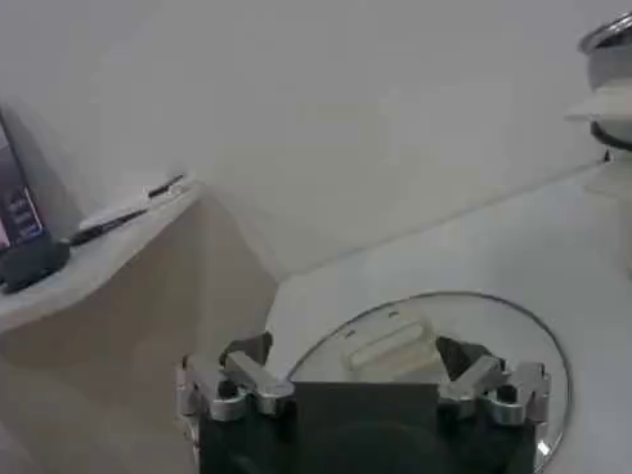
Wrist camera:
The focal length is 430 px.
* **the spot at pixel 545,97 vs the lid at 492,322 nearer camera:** The lid at 492,322.
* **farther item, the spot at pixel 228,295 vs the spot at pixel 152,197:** The spot at pixel 228,295.
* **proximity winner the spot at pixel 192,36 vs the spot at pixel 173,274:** The spot at pixel 192,36.
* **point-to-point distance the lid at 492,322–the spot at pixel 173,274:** 0.545 m.
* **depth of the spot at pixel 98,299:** 0.780 m.
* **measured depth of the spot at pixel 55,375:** 0.858 m.
